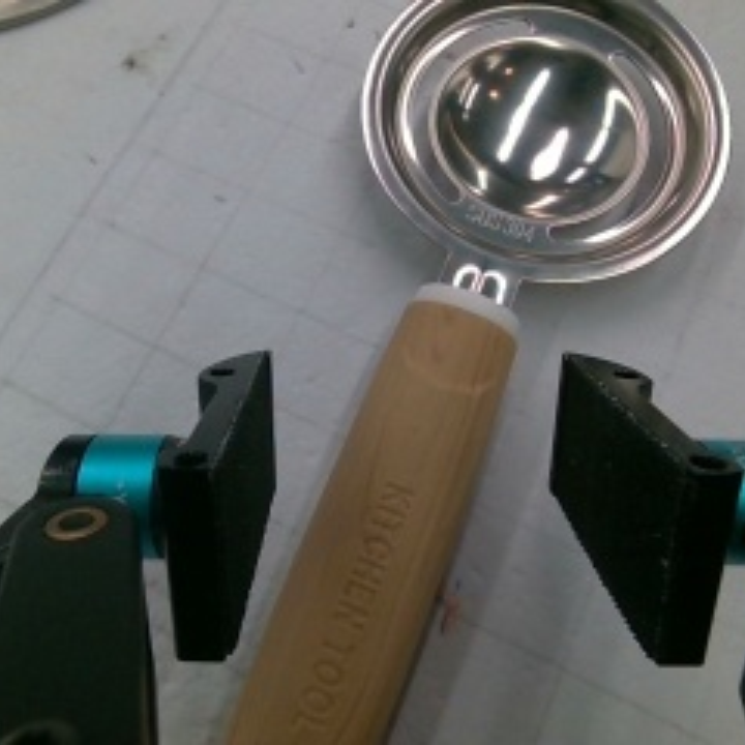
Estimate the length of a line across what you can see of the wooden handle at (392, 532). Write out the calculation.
Physical span ≈ 2.2 cm
Endpoints: (320, 505), (450, 555)
Apparent span = √((450 - 320)² + (555 - 505)²) = 139 px
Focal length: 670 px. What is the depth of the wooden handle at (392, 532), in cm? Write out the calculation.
Distance from the camera = focal length · physical span / apparent span = 670 · 2.2 / 139 = 10.6 cm
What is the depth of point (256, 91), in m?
0.157
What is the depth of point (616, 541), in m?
0.082
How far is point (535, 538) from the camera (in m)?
0.122
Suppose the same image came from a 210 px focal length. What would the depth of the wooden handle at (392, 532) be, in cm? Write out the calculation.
Distance from the camera = focal length · physical span / apparent span = 210 · 2.2 / 139 = 3.3 cm
